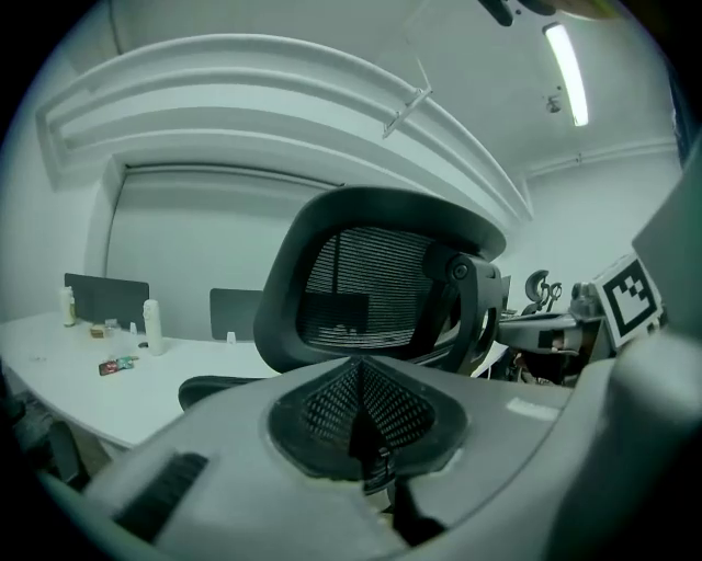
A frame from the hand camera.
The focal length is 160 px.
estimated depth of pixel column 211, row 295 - 59.7 centimetres
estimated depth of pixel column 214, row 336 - 59.6 centimetres
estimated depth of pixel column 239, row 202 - 84.0 centimetres
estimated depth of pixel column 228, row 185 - 79.9 centimetres
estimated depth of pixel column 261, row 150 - 74.4 centimetres
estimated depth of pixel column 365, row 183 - 111.4 centimetres
